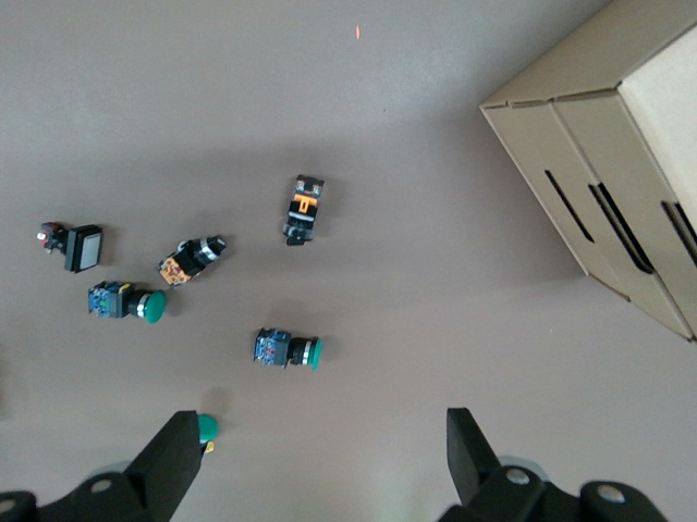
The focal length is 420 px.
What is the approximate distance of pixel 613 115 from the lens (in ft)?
0.743

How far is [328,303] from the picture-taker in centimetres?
51.6

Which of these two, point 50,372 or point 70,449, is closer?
point 50,372

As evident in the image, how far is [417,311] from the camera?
51.9cm

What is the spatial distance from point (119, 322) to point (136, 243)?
11.1cm

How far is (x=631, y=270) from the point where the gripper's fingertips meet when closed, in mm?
322

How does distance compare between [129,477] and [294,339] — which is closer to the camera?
[129,477]

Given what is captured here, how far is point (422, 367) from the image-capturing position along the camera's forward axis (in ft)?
1.784

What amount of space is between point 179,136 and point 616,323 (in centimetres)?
56.6

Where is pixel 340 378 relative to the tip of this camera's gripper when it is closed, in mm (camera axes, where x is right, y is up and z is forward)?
(-3, -92, 386)

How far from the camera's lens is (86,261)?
1.568 ft

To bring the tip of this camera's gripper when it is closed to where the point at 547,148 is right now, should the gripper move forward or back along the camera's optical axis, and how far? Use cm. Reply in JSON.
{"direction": "forward", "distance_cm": 18.4}

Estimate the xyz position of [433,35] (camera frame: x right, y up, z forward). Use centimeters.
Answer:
(8.4, 23.0, 42.3)

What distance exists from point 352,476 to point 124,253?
0.430 meters

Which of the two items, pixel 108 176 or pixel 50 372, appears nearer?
pixel 108 176

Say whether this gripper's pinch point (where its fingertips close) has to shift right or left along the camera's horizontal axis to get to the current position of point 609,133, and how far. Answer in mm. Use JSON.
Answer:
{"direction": "right", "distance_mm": 160}

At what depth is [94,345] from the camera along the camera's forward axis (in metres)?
0.535

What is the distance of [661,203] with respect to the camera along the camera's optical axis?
0.243 metres

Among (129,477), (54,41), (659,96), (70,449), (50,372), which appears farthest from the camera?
(70,449)

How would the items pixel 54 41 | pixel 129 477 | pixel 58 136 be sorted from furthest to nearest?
1. pixel 58 136
2. pixel 54 41
3. pixel 129 477

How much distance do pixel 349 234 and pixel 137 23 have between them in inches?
12.04

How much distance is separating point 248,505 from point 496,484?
0.628 metres

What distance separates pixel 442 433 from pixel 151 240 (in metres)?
0.452

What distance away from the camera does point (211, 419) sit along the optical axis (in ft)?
1.856

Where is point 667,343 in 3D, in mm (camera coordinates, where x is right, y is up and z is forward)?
(403, -103, 532)

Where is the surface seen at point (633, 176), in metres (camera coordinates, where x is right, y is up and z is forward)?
(0.170, 0.052, 0.251)

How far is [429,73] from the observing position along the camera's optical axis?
434mm
